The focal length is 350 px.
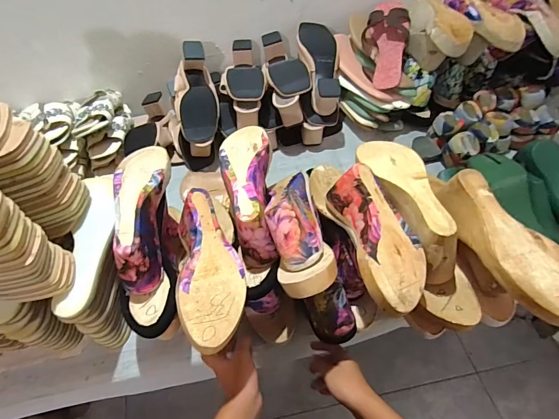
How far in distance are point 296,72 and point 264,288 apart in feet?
1.69

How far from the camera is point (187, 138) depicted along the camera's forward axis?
760mm

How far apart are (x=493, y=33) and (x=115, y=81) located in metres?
0.88

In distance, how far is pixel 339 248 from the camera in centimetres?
59.0

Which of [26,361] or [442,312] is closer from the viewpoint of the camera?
[442,312]

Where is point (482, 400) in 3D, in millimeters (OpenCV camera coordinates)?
(679, 646, 1249)

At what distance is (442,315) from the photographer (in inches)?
18.81

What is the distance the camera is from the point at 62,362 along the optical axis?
576 millimetres

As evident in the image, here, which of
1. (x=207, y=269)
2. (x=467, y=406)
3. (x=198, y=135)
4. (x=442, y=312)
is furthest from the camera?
(x=467, y=406)

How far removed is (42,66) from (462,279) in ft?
3.38

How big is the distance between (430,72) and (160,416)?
1.29m

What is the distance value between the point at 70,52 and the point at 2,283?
65.7 cm

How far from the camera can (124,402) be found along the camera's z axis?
1.21 meters

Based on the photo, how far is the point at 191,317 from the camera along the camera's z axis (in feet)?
1.29

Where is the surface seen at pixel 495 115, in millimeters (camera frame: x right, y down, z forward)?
(477, -209, 825)

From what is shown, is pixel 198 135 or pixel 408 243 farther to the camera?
pixel 198 135

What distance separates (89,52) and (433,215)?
0.86m

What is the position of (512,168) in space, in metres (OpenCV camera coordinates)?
(0.411, -0.074, 0.663)

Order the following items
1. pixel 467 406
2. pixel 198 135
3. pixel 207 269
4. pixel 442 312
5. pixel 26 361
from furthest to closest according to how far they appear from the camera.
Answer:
pixel 467 406 > pixel 198 135 > pixel 26 361 > pixel 442 312 > pixel 207 269

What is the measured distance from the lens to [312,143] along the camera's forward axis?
85.3cm

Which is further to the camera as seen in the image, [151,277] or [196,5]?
[196,5]

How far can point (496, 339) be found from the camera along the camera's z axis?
1.37m

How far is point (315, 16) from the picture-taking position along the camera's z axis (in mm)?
899
